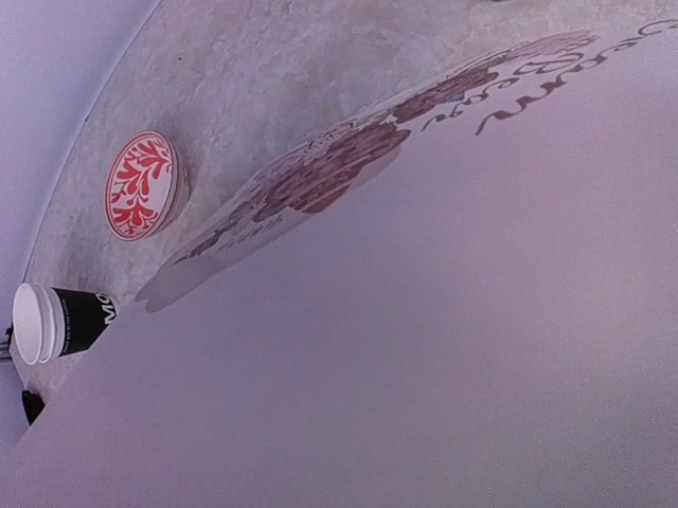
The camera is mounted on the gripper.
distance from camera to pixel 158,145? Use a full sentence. In camera coordinates, pixel 158,145 has a depth of 35.2 cm.
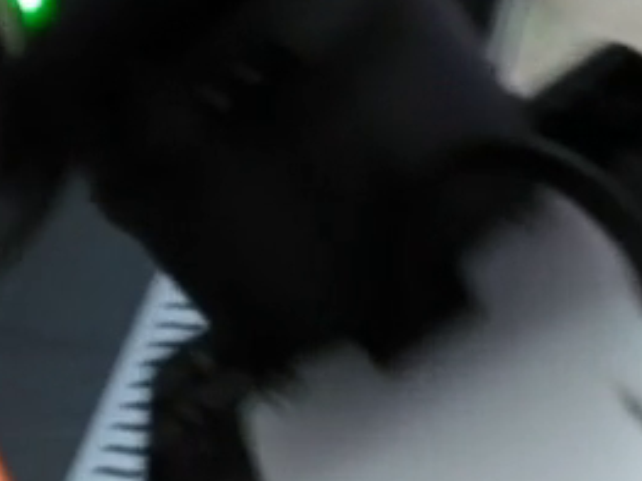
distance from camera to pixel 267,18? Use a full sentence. In camera coordinates, pixel 267,18 has a depth of 14.8 cm.
